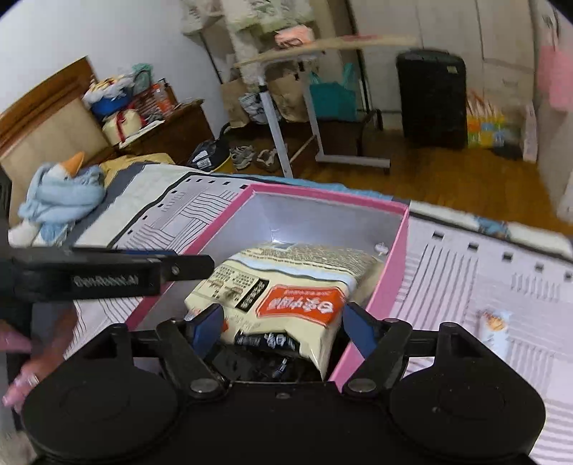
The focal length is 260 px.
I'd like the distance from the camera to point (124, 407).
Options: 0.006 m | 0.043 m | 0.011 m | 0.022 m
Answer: 0.043 m
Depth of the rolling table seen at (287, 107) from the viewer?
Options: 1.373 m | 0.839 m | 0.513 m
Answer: 1.373 m
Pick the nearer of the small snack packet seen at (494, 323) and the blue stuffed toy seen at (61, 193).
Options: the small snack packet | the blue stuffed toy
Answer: the small snack packet
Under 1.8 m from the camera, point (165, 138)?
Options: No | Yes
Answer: Yes
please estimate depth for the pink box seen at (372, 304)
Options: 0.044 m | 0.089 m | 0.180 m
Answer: 0.180 m
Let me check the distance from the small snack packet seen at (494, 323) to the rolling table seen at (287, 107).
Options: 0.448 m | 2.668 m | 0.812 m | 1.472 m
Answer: 1.472 m
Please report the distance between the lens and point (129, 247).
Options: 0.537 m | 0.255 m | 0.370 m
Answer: 0.537 m
